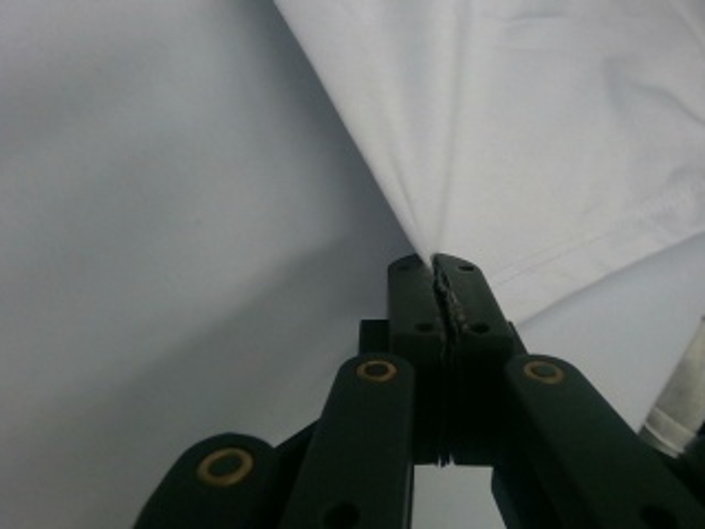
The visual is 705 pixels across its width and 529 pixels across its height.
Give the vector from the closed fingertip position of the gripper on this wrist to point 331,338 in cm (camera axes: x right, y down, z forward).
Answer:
(-2.4, 1.2, 1.1)

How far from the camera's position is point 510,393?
0.067 meters

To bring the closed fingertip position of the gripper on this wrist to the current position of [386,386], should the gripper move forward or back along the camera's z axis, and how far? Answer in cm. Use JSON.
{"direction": "back", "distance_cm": 4.4}

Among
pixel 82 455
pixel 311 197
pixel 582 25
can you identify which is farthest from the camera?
pixel 582 25

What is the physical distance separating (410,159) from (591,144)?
7.8 cm

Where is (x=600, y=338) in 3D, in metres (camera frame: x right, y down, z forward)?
(0.080, 0.024, 0.148)

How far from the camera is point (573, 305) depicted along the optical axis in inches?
5.66

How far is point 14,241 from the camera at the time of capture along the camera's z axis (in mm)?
106

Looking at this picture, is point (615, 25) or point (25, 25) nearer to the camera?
point (25, 25)

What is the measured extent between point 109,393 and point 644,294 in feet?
0.528

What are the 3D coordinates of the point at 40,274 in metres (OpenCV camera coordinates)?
(-0.066, 0.002, 0.106)

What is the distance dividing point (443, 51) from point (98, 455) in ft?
0.430

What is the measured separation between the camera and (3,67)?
0.362ft

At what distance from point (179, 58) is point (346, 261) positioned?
0.216 ft

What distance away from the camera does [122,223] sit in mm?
112

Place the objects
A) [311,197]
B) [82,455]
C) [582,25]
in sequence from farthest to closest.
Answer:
[582,25] → [311,197] → [82,455]

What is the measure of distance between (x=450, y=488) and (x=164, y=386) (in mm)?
75

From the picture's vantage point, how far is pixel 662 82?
0.173 meters

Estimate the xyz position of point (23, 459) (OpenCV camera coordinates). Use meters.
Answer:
(-0.066, 0.039, 0.101)

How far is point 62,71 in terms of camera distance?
114mm

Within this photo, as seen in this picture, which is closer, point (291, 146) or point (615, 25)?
point (291, 146)

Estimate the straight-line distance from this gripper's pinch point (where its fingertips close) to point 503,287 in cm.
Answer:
3.4

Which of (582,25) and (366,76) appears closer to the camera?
(366,76)

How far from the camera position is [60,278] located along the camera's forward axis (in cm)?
10.7

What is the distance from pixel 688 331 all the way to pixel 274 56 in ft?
0.537

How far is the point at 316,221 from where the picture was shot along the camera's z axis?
125 mm

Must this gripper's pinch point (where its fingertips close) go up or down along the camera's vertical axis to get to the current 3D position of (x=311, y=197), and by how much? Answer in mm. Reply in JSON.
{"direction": "up", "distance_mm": 24}
